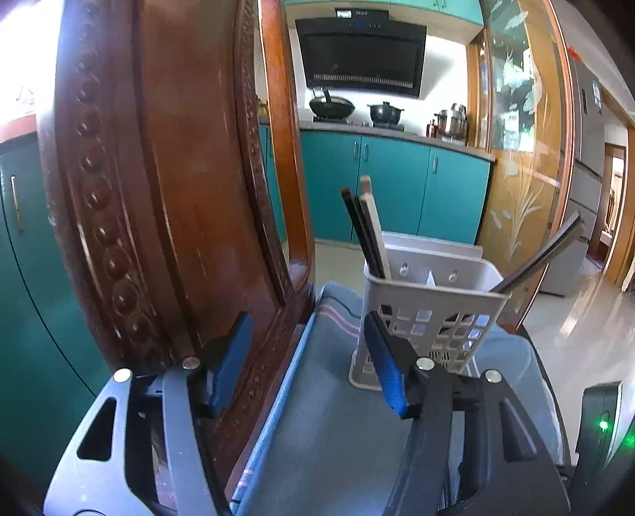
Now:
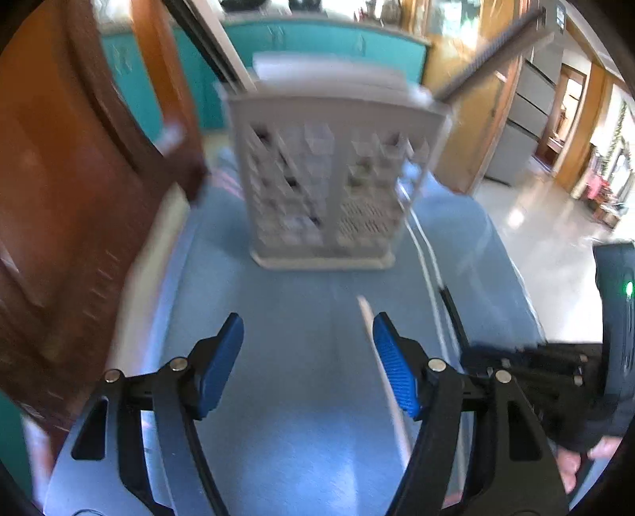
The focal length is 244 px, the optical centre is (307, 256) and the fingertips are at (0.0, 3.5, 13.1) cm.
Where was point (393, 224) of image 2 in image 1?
[456, 368]
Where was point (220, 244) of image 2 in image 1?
[328, 367]
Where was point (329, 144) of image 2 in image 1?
[427, 316]
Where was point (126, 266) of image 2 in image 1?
[269, 376]
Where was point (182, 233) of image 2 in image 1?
[297, 348]
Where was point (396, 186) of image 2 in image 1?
[463, 343]
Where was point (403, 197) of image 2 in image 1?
[467, 349]
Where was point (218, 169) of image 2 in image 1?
[325, 299]
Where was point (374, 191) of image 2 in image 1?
[449, 344]
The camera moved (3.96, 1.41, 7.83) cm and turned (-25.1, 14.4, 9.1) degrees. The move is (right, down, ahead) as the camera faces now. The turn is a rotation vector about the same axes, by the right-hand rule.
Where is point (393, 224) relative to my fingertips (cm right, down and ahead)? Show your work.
Same point in image 1: (456, 368)
Lens distortion: too large to triangulate
Estimated depth ≈ 16.8 cm
Right of the camera ≈ 6.3 cm
Down from the camera ≈ -2.3 cm
Offset = (right, down, depth) - fingertips = (6.3, -2.3, 16.8) - (0.0, 3.5, 13.1) = (6.3, -5.8, 3.7) cm
Is that point where the fingertips would close? no
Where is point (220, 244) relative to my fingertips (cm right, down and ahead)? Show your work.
Same point in image 1: (328, 367)
Lens distortion: too large to triangulate
Estimated depth ≈ 20.9 cm
Right of the camera ≈ -7.7 cm
Down from the camera ≈ -1.1 cm
Offset = (right, down, depth) - fingertips = (-7.7, -1.1, 20.9) - (0.0, 3.5, 13.1) = (-7.7, -4.6, 7.8) cm
Is that point where the fingertips would close? no
